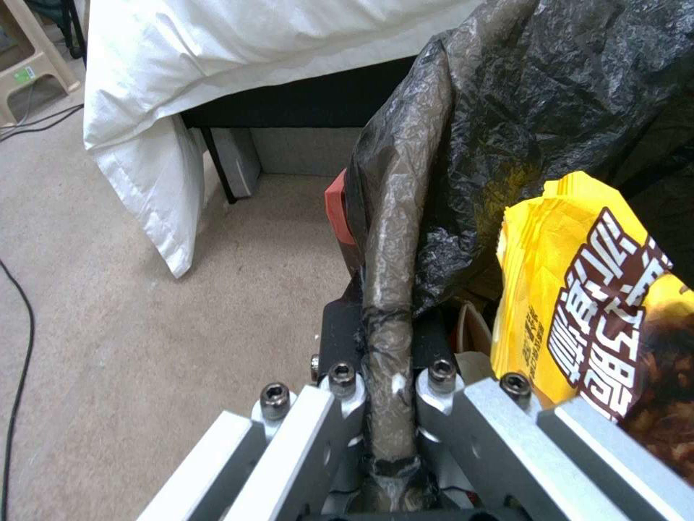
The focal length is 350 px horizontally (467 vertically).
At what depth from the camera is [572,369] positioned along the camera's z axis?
11.0cm

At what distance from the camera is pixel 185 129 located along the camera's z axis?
685 mm

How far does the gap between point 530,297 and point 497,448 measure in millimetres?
56

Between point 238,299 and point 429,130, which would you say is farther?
point 238,299

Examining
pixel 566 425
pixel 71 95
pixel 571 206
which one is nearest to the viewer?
pixel 566 425

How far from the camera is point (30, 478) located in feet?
1.749

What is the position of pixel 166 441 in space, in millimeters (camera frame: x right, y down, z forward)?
(-274, 203, 533)

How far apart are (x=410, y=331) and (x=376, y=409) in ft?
0.067

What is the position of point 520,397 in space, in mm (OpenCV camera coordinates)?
(45, 26, 90)

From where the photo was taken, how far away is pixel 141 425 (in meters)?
0.555

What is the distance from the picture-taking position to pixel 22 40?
1418 millimetres

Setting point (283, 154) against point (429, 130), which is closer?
point (429, 130)

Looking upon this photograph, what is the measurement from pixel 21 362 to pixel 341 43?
0.748 m

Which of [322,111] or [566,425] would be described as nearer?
[566,425]

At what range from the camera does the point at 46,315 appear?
735 mm

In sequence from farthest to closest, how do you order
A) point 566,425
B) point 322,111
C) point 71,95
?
point 71,95 > point 322,111 > point 566,425

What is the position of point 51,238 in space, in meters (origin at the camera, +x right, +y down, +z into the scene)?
(-0.762, -0.049, 0.899)

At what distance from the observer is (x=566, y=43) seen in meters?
0.125

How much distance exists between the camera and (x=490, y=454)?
0.081 meters

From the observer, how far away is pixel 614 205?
0.335 ft

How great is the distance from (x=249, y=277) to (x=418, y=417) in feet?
2.093

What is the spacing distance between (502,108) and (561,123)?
0.88 inches

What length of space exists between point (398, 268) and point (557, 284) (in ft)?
0.175
